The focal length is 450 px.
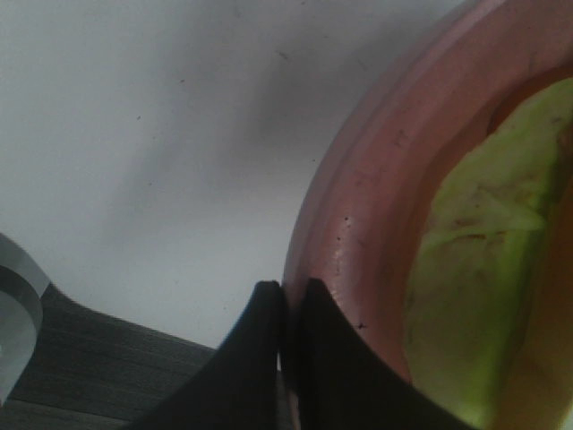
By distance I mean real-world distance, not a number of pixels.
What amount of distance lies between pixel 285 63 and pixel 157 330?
0.161m

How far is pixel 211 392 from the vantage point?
68 millimetres

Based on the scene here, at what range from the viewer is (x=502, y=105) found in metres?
0.133

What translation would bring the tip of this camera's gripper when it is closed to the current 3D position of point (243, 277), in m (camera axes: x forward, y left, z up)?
(0.138, 0.025, -0.014)

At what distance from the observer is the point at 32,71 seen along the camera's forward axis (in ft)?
0.624

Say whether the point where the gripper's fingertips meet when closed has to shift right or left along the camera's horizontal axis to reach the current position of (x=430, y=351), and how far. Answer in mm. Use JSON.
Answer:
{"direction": "right", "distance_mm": 44}

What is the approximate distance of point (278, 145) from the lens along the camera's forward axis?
0.237 m

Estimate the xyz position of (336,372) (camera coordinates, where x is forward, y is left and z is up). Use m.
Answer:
(0.075, -0.008, -0.029)

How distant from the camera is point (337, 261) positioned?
126mm

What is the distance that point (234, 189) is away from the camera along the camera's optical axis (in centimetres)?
23.8

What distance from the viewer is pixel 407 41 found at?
0.789 ft

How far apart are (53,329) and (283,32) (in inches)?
7.49

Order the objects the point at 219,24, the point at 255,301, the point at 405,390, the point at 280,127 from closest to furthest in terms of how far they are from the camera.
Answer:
the point at 405,390 → the point at 255,301 → the point at 219,24 → the point at 280,127

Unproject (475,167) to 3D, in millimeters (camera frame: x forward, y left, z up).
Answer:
(134, -56, 9)

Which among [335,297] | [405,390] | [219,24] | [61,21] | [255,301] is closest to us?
[405,390]

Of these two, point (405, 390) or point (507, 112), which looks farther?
point (507, 112)

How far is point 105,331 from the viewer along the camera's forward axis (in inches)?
9.56

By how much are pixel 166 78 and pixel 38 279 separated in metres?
0.117

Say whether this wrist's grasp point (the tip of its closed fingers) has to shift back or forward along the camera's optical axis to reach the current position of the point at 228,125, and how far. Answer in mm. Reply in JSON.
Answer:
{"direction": "forward", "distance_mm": 105}

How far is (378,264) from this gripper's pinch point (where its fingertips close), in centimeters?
3.2

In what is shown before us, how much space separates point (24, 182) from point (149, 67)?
7.7cm

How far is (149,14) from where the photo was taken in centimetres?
19.7

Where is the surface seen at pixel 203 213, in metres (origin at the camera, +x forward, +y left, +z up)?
(0.237, 0.044, -0.008)

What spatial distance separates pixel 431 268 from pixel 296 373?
0.057 m

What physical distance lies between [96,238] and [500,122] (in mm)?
187

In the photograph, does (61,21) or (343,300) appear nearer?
(343,300)

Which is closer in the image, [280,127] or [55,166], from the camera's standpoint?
[55,166]
